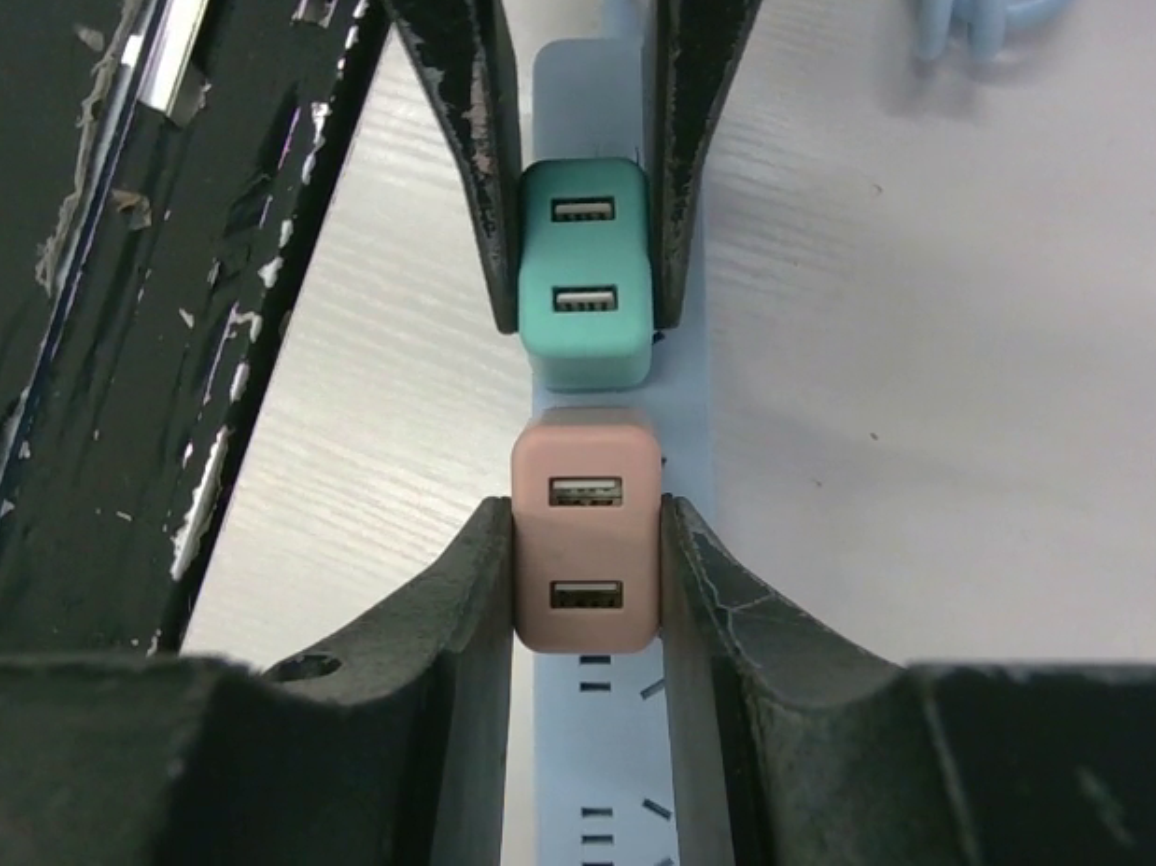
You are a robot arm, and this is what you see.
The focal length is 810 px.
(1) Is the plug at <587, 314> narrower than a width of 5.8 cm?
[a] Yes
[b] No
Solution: a
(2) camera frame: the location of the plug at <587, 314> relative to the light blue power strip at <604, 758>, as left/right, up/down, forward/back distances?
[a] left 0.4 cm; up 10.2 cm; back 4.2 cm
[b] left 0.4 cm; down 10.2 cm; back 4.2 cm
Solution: a
